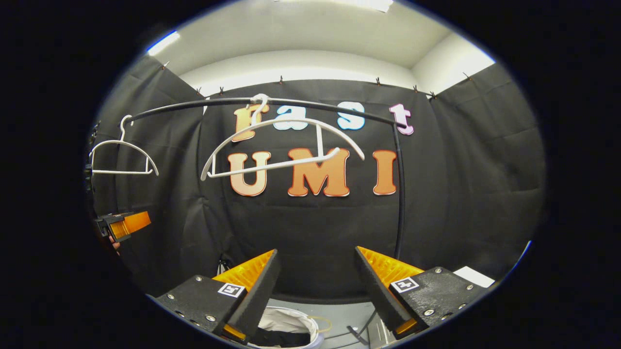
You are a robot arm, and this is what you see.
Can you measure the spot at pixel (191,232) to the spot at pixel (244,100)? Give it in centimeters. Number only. 106.6
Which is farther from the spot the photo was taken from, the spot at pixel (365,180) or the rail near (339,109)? spot at pixel (365,180)
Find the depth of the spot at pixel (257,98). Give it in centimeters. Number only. 30.7
